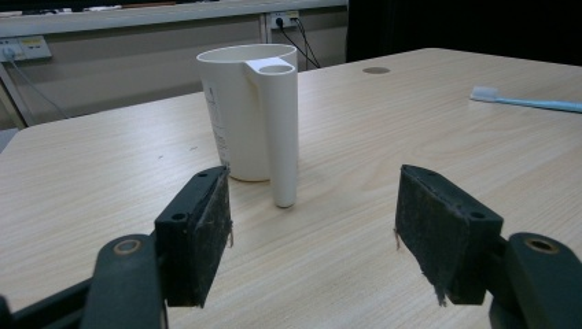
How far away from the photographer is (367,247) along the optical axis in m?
0.18

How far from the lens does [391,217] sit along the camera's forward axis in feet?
0.66

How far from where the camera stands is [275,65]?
182 mm

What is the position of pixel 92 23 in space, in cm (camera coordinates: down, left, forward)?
(-60.3, 85.0, 126.4)

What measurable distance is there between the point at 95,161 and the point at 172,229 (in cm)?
28.8

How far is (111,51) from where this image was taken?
137.7 centimetres

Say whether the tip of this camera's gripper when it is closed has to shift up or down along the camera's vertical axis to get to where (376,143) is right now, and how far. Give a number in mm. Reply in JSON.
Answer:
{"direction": "up", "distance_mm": 29}

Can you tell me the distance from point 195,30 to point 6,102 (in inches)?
33.69

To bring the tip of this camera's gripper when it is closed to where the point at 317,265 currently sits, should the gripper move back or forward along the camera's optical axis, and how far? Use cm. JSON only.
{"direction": "forward", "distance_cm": 5.7}

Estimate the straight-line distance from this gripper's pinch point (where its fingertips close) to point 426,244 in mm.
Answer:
44

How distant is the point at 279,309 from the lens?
0.15 metres

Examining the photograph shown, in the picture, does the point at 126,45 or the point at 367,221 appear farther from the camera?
the point at 126,45

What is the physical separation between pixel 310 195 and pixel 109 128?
29.5 centimetres

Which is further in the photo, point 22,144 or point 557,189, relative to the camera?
point 22,144

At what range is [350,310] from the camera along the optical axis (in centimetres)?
14.5

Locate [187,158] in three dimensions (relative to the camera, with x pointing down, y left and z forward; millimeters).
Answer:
(-6, 101, 291)

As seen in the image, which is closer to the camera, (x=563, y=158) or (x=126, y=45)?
(x=563, y=158)

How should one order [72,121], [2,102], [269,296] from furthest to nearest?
1. [2,102]
2. [72,121]
3. [269,296]

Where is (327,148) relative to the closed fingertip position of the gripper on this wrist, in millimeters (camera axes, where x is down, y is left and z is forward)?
(-23, -26, 179)

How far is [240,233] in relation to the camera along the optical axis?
19.6cm

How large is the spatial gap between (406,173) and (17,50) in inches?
64.42

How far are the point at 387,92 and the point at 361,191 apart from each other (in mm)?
254

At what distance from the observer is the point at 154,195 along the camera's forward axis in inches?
9.44

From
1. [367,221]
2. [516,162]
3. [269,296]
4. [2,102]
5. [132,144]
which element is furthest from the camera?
[2,102]

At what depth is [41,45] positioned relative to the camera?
121.9cm

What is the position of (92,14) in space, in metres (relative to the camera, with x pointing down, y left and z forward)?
(-0.673, 0.888, 1.321)

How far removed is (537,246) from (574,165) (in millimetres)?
253
